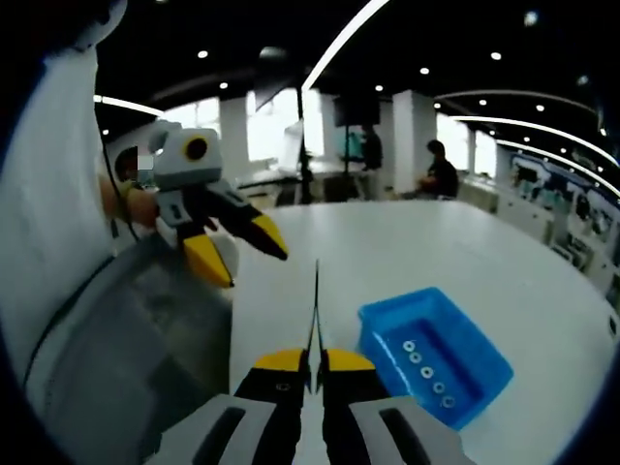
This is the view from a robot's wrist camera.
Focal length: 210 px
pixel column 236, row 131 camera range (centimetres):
341.2
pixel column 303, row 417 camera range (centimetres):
15.0
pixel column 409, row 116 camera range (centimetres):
291.7
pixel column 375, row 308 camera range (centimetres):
22.0
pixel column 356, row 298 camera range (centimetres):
31.2
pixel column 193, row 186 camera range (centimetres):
18.8
